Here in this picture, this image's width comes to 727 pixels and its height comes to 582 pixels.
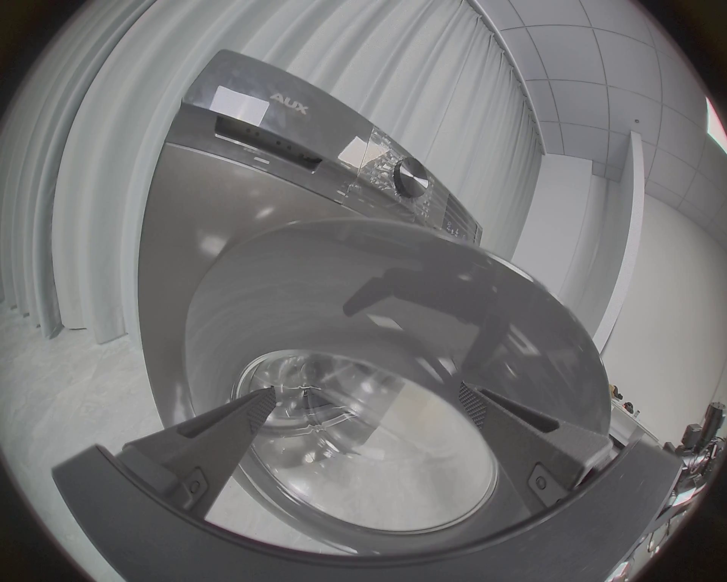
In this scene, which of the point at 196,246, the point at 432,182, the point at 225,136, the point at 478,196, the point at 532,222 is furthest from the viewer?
the point at 532,222

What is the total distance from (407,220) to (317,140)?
6.84 inches

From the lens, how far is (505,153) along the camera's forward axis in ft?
4.122

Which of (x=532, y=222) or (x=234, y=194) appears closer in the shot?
(x=234, y=194)

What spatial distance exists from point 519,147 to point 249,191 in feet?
8.073

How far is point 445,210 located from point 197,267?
386 millimetres

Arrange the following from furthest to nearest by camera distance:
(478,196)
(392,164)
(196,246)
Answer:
(478,196)
(392,164)
(196,246)

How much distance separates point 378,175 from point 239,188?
16.7cm

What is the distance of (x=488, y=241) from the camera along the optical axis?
156.8 cm

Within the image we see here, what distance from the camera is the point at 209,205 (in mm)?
161

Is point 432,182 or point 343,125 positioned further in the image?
point 432,182

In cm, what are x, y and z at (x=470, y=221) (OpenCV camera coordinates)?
(24.3, -15.8, 39.4)

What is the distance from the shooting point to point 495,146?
1.152 m

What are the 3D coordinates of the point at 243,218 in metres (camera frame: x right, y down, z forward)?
(-0.128, -0.078, 0.185)

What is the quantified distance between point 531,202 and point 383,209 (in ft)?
9.550

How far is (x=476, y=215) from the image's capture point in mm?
1315

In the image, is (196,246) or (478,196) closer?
(196,246)

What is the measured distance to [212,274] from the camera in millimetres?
189

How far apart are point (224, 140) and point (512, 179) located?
7.434 ft

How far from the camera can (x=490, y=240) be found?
158.7 centimetres

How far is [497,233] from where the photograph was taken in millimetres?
1631

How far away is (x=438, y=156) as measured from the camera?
0.914 m

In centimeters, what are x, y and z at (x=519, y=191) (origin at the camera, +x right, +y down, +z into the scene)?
(168.5, -107.8, 161.8)
